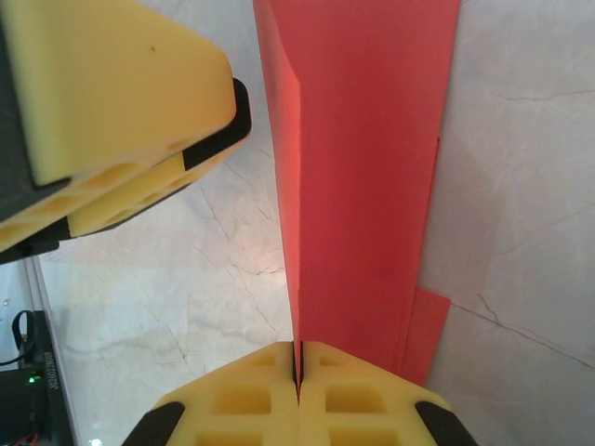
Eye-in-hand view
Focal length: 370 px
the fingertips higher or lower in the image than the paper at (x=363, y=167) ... lower
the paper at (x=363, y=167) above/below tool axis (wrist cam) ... up 3.9 cm
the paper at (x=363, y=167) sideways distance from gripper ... right 2.0 cm
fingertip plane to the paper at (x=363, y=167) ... 4.0 cm
